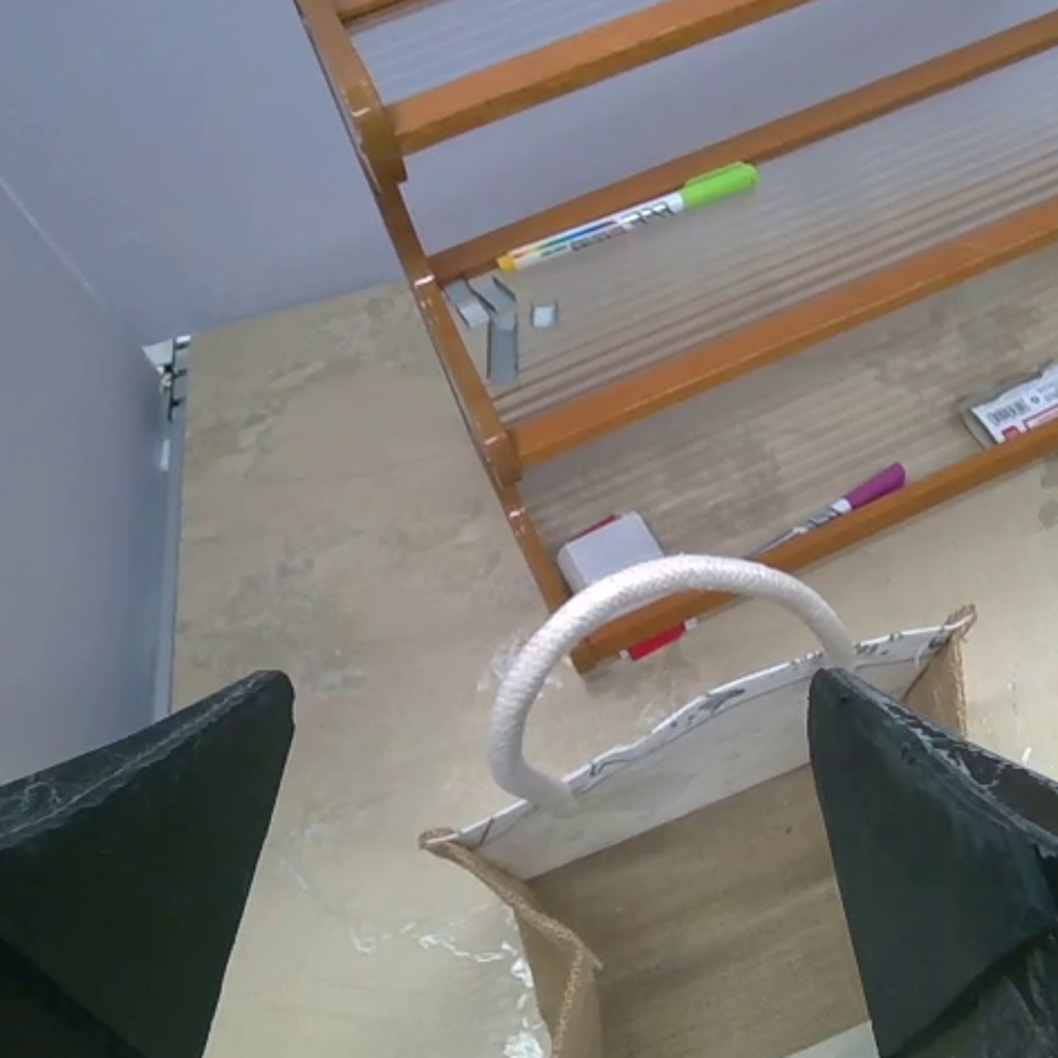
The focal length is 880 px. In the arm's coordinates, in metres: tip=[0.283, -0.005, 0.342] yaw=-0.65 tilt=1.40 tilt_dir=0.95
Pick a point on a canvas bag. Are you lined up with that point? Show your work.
Canvas bag: at (662, 873)
Where the gripper would land if it went straight down: (672, 953)
Offset right in the image ≈ -0.003 m
Offset up in the image ≈ 0.038 m
Image right, in the arm's axes = (cos(yaw), sin(yaw)) = (cos(-0.65), sin(-0.65)) = (0.796, -0.605)
Image up, in the arm's axes = (-sin(yaw), cos(yaw)) = (0.605, 0.796)
Move = offset right × image right + offset up × image up = -0.003 × (0.796, -0.605) + 0.038 × (0.605, 0.796) = (0.021, 0.032) m
Goal = tip + move = (0.283, -0.005) + (0.021, 0.032) = (0.304, 0.027) m
Distance to move = √(0.021² + 0.032²) = 0.038 m
Lined up (within 0.02 m)? 0.038 ≥ 0.02, so no
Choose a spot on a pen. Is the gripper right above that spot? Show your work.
Pen: at (736, 178)
Where the gripper would land if it went straight down: (672, 953)
Offset right in the image ≈ 0.062 m
Offset up in the image ≈ 0.336 m
Image right, in the arm's axes = (cos(yaw), sin(yaw)) = (cos(-0.65), sin(-0.65)) = (0.796, -0.605)
Image up, in the arm's axes = (-sin(yaw), cos(yaw)) = (0.605, 0.796)
Move = offset right × image right + offset up × image up = 0.062 × (0.796, -0.605) + 0.336 × (0.605, 0.796) = (0.253, 0.230) m
Goal = tip + move = (0.283, -0.005) + (0.253, 0.230) = (0.536, 0.225) m
Distance to move = √(0.253² + 0.230²) = 0.342 m
Lined up (within 0.02 m)? 0.342 ≥ 0.02, so no
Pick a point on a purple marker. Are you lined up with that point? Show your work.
Purple marker: at (886, 480)
Where the gripper would land if it went straight down: (672, 953)
Offset right in the image ≈ 0.143 m
Offset up in the image ≈ 0.252 m
Image right, in the arm's axes = (cos(yaw), sin(yaw)) = (cos(-0.65), sin(-0.65)) = (0.796, -0.605)
Image up, in the arm's axes = (-sin(yaw), cos(yaw)) = (0.605, 0.796)
Move = offset right × image right + offset up × image up = 0.143 × (0.796, -0.605) + 0.252 × (0.605, 0.796) = (0.266, 0.114) m
Goal = tip + move = (0.283, -0.005) + (0.266, 0.114) = (0.549, 0.109) m
Distance to move = √(0.266² + 0.114²) = 0.289 m
Lined up (within 0.02 m)? 0.289 ≥ 0.02, so no
